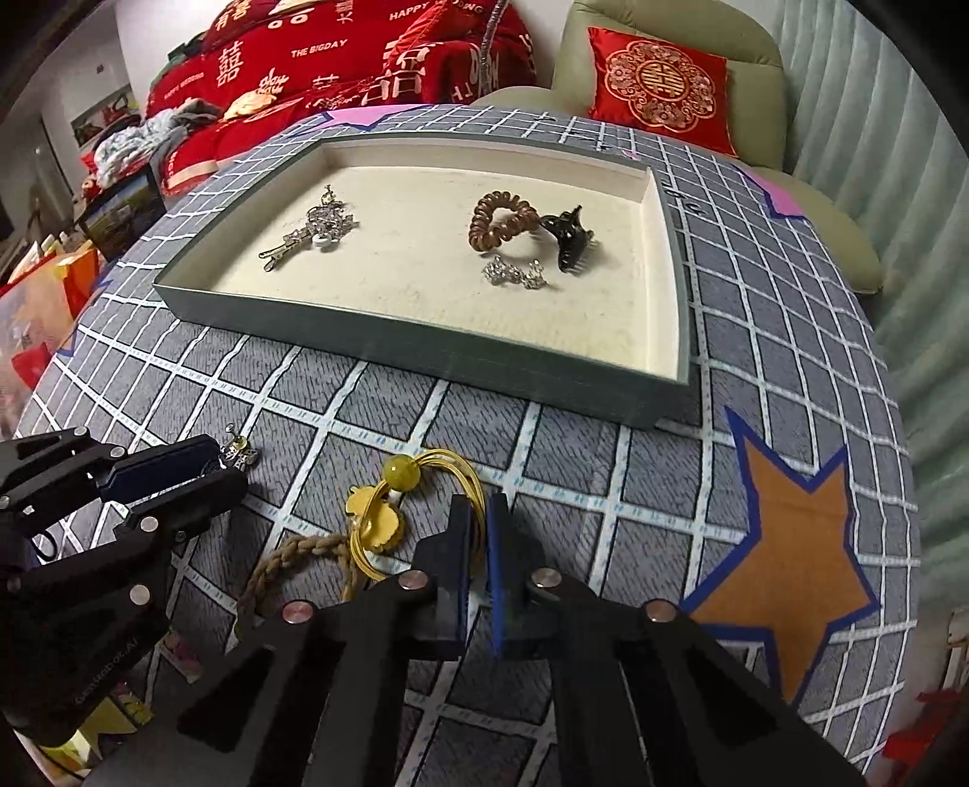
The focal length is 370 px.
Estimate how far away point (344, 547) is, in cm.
12.0
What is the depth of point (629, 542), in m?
0.12
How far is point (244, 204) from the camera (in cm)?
21.0
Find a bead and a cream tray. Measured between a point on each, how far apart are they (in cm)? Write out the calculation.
Bead: at (401, 474), depth ≈ 12.8 cm
Cream tray: at (401, 293), depth ≈ 18.1 cm
Difference in the image plane ≈ 8.3 cm
Depth difference = 18.1 - 12.8 = 5.3 cm
Straight-line distance = √(difference in the image plane² + depth difference²) = √(8.3² + 5.3²) = 9.8 cm
